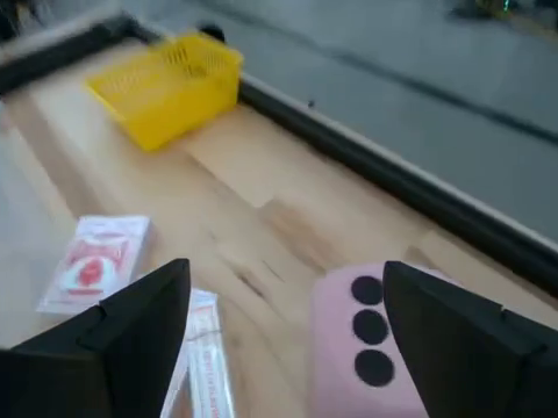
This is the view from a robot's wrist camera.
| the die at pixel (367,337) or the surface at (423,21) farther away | the surface at (423,21) |
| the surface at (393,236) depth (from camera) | 12.3 inches |
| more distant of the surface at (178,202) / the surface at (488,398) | the surface at (178,202) |
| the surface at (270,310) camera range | 10.9 inches |
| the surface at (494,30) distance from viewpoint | 89.7 inches |
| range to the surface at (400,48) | 88.3 inches |
